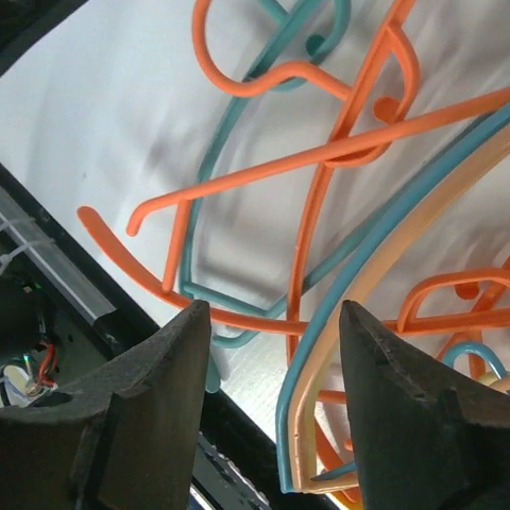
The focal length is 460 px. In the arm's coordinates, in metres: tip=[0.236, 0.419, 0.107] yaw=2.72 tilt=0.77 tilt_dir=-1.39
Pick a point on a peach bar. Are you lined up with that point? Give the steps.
Peach bar: pixel (389, 256)
Spot straight below the gripper: (333, 267)
Gap right in the picture ≈ 0.025 m
Gap up in the picture ≈ 0.009 m
Picture right, in the arm's axes = (cos(yaw), sin(yaw)) = (cos(2.72), sin(2.72)) = (-0.912, 0.409)
Picture up, in the arm's axes = (-sin(yaw), cos(yaw)) = (-0.409, -0.912)
Move = gap right × picture right + gap up × picture up = 0.025 × (-0.912, 0.409) + 0.009 × (-0.409, -0.912) = (-0.026, 0.002) m
Goal = tip + move = (0.236, 0.419) + (-0.026, 0.002) = (0.210, 0.421) m
Length of the move = √((-0.026)² + 0.002²) = 0.026 m
Lined up (within 0.02 m)? 0.026 ≥ 0.02, so no
